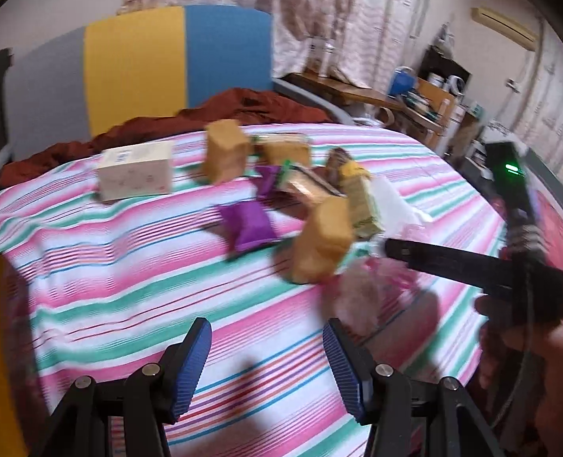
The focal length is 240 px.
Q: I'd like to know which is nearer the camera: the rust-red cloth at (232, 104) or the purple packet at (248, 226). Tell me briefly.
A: The nearer one is the purple packet.
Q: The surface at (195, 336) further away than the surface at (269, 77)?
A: no
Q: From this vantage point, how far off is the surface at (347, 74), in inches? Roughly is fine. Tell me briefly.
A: 44 in, roughly.
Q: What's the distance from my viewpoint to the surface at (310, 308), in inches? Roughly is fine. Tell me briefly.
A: Depth: 8 in.
